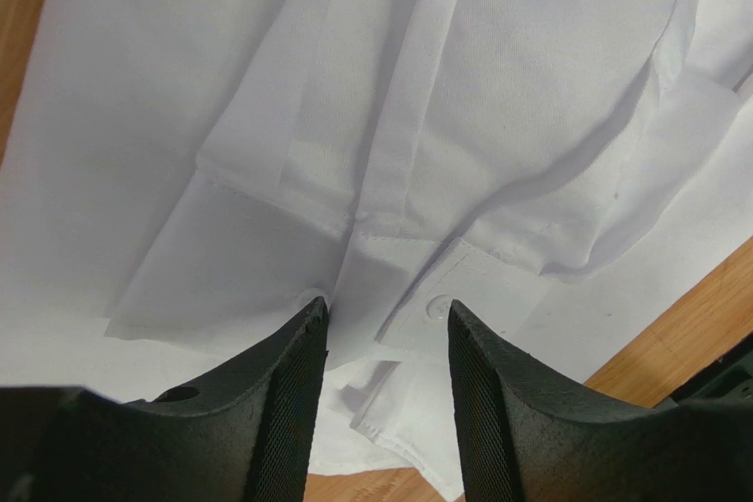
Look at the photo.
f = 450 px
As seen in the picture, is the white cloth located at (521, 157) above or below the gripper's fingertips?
The white cloth located at (521, 157) appears above the gripper's fingertips in the picture.
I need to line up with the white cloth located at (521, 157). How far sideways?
1.8 inches right.
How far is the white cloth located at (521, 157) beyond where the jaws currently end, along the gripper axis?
The white cloth located at (521, 157): 1.8 inches.
